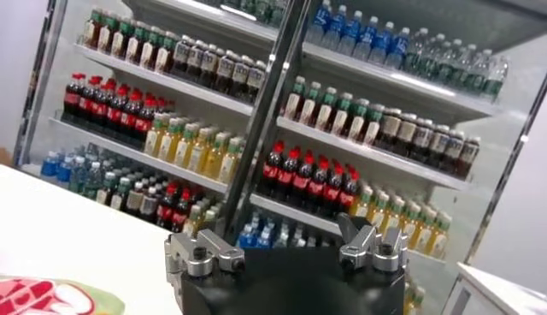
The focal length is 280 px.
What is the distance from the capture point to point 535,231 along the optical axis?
1.739 metres

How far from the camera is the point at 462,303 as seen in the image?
1029 millimetres

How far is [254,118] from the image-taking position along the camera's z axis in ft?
3.695

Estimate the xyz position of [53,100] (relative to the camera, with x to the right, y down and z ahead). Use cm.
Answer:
(-103.9, -28.0, 130.7)

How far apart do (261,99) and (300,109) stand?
227mm

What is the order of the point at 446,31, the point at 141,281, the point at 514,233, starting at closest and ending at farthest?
the point at 141,281 < the point at 446,31 < the point at 514,233

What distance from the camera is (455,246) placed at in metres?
1.195

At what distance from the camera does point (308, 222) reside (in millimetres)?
1217

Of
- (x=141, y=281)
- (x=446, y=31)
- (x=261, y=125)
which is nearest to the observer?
(x=141, y=281)

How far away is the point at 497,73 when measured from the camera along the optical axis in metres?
1.186

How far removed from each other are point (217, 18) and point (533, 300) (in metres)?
1.566

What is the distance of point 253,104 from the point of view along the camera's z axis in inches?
49.92

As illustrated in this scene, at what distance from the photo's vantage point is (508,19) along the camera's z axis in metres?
1.142

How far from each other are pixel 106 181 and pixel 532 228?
7.961ft

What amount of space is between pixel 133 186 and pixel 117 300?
116.0 cm

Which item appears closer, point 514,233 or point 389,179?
point 389,179

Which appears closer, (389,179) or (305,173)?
(305,173)

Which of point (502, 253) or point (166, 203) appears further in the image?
point (502, 253)

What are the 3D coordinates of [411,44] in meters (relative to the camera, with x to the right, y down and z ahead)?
(0.581, -0.498, 1.211)

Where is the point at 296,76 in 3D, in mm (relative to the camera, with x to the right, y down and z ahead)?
(89, -381, 1283)

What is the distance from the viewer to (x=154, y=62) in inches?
50.87

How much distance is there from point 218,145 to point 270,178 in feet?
0.917

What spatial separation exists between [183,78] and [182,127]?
226 millimetres
